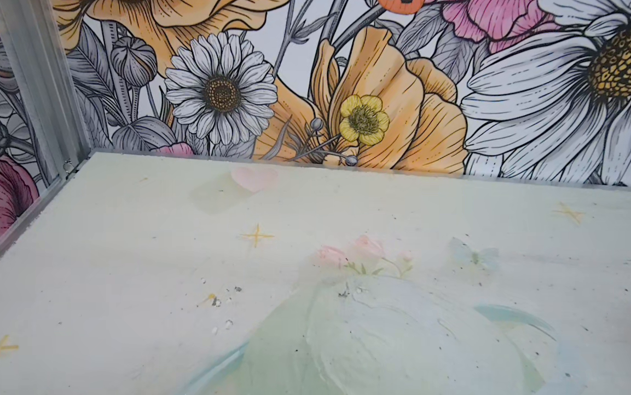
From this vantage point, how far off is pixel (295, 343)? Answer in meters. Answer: 0.247 meters
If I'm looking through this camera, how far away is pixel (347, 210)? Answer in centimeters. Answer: 37.1 centimeters
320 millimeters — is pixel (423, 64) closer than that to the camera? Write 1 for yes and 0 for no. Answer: 0
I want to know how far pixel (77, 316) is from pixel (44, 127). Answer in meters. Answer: 0.262 meters
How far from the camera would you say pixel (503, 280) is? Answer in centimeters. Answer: 32.4 centimeters
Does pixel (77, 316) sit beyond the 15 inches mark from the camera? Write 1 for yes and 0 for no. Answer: 0
